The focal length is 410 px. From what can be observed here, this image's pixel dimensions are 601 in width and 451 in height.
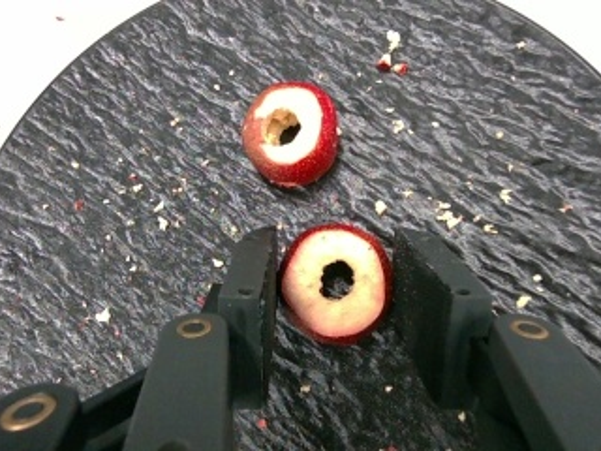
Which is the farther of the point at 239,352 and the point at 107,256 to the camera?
the point at 107,256

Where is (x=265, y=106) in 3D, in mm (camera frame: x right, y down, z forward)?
(-10, -33, 114)

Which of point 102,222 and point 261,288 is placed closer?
point 261,288

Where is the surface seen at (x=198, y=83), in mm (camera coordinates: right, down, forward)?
(-34, -47, 134)

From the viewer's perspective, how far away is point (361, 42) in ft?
0.406

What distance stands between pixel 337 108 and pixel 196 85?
48 mm

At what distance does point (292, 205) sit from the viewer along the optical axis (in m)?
0.127

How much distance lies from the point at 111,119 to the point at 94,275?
5.2cm

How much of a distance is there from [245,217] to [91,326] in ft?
0.200

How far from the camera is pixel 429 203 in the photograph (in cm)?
11.7

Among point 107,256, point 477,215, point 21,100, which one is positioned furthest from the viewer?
point 21,100

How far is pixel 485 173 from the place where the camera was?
0.113 m

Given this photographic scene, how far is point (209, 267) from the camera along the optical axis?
129 mm

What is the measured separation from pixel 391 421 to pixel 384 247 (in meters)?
0.048

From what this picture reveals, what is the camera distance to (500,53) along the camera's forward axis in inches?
4.42

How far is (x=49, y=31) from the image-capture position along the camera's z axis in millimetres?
171

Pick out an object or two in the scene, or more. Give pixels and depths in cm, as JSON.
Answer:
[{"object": "round black slate plate", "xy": [44, 233], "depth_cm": 13.4}]

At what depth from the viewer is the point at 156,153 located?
13.6 cm
